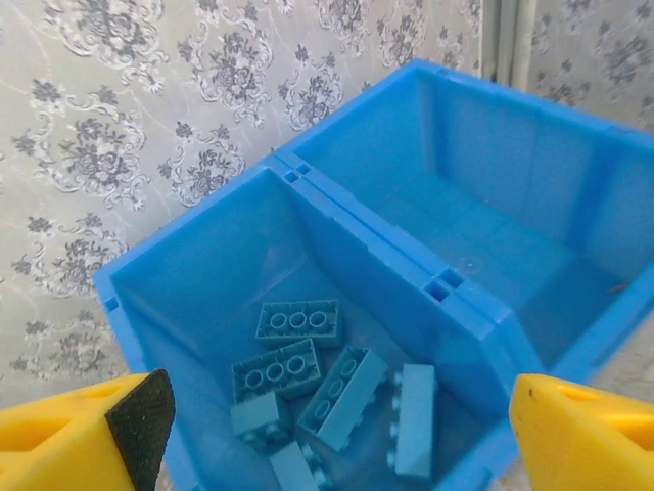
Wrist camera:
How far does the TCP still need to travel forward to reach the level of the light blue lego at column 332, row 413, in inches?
Approximately 4.4 inches.
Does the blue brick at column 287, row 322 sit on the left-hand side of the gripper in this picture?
Yes
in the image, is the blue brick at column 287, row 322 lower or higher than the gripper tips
The blue brick at column 287, row 322 is higher in the image.
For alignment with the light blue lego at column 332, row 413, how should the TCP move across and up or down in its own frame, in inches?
It's 0.1 inches to the left and 5.2 inches down in the gripper's frame.
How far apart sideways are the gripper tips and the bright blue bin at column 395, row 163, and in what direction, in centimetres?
That's 5.5 centimetres to the right.
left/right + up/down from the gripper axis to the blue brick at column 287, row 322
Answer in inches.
The sideways and vertical offset from the gripper's axis to the blue brick at column 287, row 322 is 1.5 inches to the left and 4.6 inches down.
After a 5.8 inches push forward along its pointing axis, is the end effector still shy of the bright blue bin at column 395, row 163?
Yes
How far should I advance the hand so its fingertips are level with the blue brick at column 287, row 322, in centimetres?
It's 18.8 centimetres.
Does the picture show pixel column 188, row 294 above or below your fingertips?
In the picture, pixel column 188, row 294 is above the fingertips.
